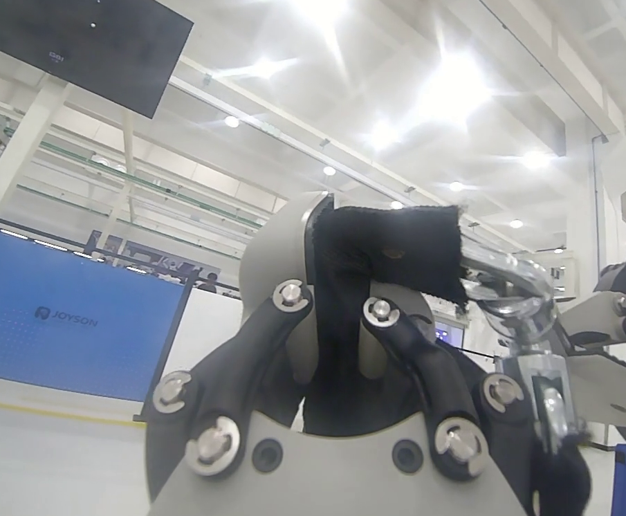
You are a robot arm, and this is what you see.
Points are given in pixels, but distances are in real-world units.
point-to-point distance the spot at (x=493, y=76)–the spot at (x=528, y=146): 1.9 meters.
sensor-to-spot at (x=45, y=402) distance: 2.5 meters.
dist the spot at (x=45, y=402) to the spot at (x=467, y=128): 7.7 meters.
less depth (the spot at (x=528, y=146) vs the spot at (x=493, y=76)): The spot at (x=493, y=76).
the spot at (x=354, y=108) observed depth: 6.6 meters.
